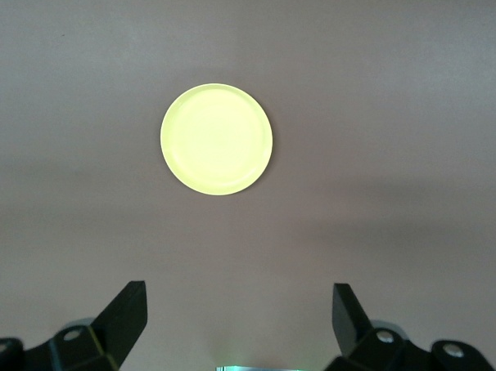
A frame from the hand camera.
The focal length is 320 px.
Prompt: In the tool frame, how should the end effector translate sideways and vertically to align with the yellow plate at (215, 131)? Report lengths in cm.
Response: Left 6.7 cm, up 9.1 cm

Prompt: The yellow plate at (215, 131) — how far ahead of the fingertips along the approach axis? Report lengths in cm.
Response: 38.5 cm

